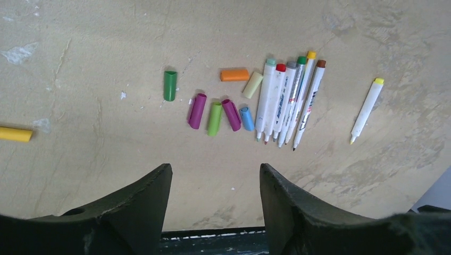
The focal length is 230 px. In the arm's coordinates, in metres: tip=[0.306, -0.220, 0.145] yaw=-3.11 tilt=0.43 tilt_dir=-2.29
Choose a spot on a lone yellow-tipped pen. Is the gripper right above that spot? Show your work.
Lone yellow-tipped pen: pixel (366, 111)
Where the gripper would land: (186, 94)
Offset right in the image: about 0.262 m
Offset up in the image: about -0.048 m
Image right, in the arm's axes = (cos(yaw), sin(yaw)) = (cos(-3.11), sin(-3.11)) = (-1.000, -0.032)
Image up, in the arm's axes = (-sin(yaw), cos(yaw)) = (0.032, -1.000)
Move = offset right * image right + offset up * image up = 0.262 * (-1.000, -0.032) + (-0.048) * (0.032, -1.000) = (-0.264, 0.040) m
Goal = tip + move = (0.306, -0.220) + (-0.264, 0.040) = (0.042, -0.180) m
Length of the move = sqrt((-0.264)^2 + 0.040^2) = 0.267 m
Lined up (within 0.02 m)? 0.267 >= 0.02, so no
